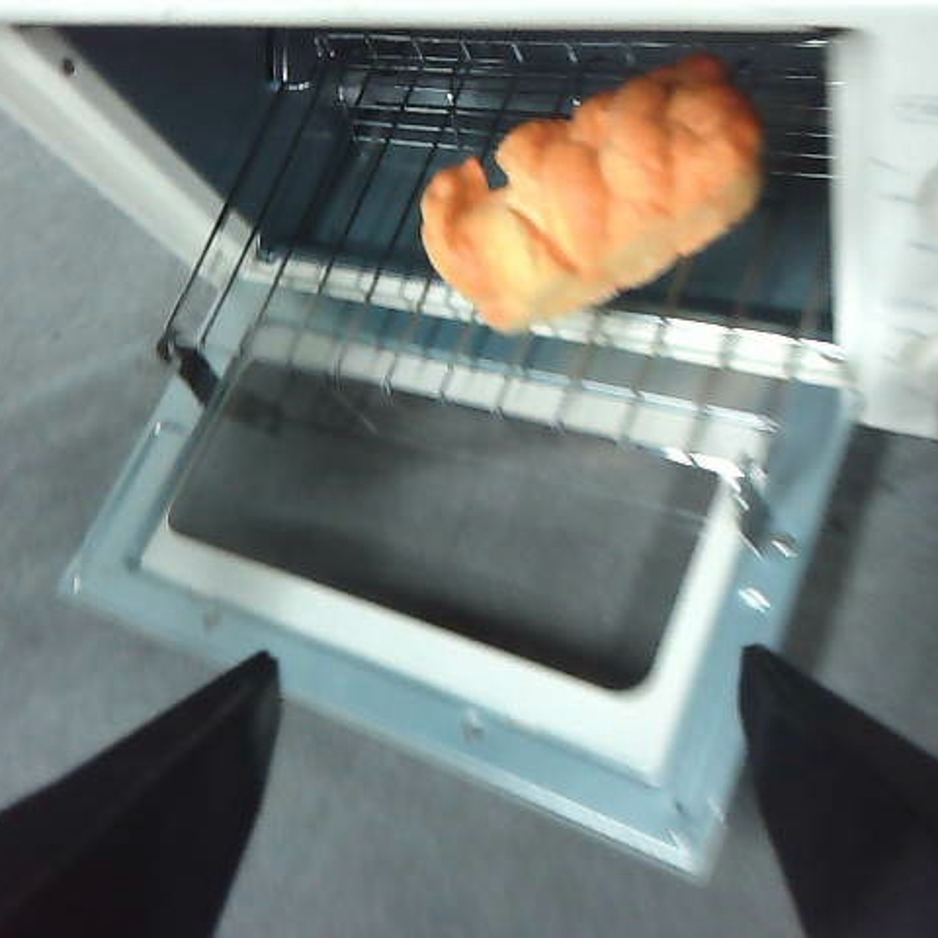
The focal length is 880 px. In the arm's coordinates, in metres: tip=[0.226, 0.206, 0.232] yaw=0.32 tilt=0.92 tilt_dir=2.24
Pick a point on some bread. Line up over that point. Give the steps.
Bread: at (626, 186)
Going straight down, the gripper lands at: (735, 810)
Offset right in the image ≈ 0.003 m
Offset up in the image ≈ 0.161 m
Image right, in the arm's axes = (cos(yaw), sin(yaw)) = (cos(0.32), sin(0.32)) = (0.949, 0.315)
Image up, in the arm's axes = (-sin(yaw), cos(yaw)) = (-0.315, 0.949)
Move = offset right × image right + offset up × image up = 0.003 × (0.949, 0.315) + 0.161 × (-0.315, 0.949) = (-0.048, 0.154) m
New position = tip + move = (0.226, 0.206) + (-0.048, 0.154) = (0.178, 0.360) m
Distance to move = √((-0.048)² + 0.154²) = 0.161 m
Lined up to begin with (within 0.02 m)? 0.161 ≥ 0.02, so no
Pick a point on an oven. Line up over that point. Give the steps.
Oven: at (509, 552)
Going straight down, the gripper lands at: (735, 810)
Offset right in the image ≈ -0.086 m
Offset up in the image ≈ 0.104 m
Image right, in the arm's axes = (cos(yaw), sin(yaw)) = (cos(0.32), sin(0.32)) = (0.949, 0.315)
Image up, in the arm's axes = (-sin(yaw), cos(yaw)) = (-0.315, 0.949)
Move = offset right × image right + offset up × image up = -0.086 × (0.949, 0.315) + 0.104 × (-0.315, 0.949) = (-0.114, 0.072) m
New position = tip + move = (0.226, 0.206) + (-0.114, 0.072) = (0.112, 0.278) m
Distance to move = √((-0.114)² + 0.072²) = 0.135 m
Lined up to begin with (within 0.02 m)? 0.135 ≥ 0.02, so no
